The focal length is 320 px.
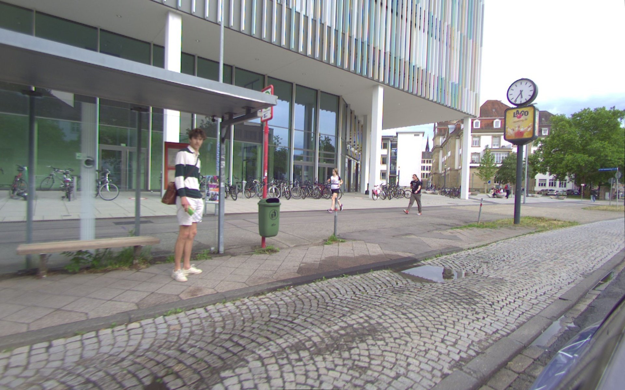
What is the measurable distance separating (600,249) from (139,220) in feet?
34.5

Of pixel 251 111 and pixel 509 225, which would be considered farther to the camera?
pixel 509 225

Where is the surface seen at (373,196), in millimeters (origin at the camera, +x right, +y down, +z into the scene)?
(4743, 371, 23472)

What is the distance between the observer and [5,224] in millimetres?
6881

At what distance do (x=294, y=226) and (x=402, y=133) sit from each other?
67.9m

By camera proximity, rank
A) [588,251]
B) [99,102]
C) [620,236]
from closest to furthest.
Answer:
1. [99,102]
2. [588,251]
3. [620,236]

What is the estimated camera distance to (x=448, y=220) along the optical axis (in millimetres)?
12247

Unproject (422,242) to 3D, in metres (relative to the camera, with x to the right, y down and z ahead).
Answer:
(2.69, 1.17, 7.61)

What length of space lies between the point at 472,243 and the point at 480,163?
77158 millimetres

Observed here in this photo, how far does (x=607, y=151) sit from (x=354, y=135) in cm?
4788

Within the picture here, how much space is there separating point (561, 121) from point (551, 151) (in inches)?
219

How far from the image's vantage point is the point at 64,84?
13.4 feet

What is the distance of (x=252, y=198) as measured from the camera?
16.5m

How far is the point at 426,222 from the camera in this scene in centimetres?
1133

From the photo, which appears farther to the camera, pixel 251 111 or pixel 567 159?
pixel 567 159

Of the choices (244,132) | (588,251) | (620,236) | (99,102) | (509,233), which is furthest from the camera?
(244,132)

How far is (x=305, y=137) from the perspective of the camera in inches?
1168

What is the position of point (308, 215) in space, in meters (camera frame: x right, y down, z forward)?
(0.00, 0.82, 11.27)

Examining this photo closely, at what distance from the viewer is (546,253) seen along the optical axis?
7.51 metres

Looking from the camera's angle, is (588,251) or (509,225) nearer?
(588,251)

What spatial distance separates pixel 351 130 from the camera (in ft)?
104

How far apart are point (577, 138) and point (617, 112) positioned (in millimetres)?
8305

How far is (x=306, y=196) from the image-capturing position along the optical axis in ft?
65.2
